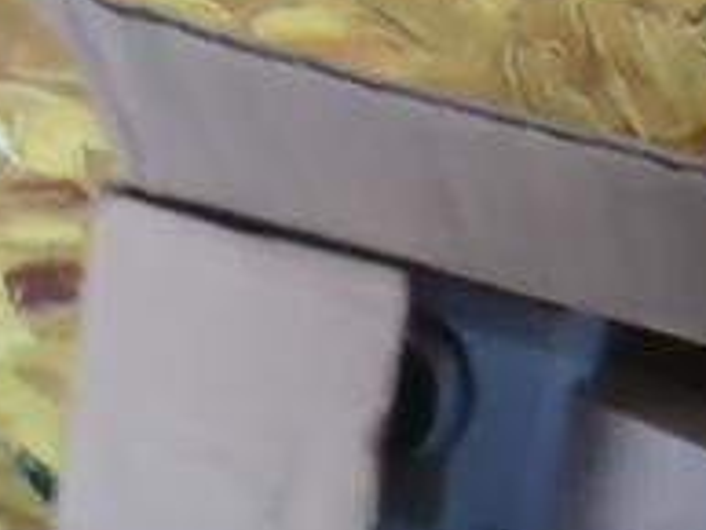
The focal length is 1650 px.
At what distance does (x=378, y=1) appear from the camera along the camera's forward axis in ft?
1.299

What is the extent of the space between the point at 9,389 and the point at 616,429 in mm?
213

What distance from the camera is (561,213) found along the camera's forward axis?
22.5 centimetres

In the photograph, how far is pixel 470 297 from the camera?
0.310 meters

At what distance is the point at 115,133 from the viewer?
256mm

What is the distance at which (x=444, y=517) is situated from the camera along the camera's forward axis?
32.1 cm

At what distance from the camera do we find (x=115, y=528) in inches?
10.90

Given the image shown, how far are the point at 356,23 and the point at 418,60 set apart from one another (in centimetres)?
1.8

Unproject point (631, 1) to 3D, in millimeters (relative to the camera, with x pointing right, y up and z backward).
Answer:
(64, 60, -372)

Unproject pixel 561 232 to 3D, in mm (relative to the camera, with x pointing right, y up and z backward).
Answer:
(29, 4, -229)

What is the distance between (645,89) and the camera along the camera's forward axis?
37.4cm

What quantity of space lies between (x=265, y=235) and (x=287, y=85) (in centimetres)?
3.7

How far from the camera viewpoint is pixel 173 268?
0.866 ft

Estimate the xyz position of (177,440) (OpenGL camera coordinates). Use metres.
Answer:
(-0.027, -0.027, -0.270)

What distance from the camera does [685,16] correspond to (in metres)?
0.368

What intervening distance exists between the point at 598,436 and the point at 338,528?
5.2 centimetres
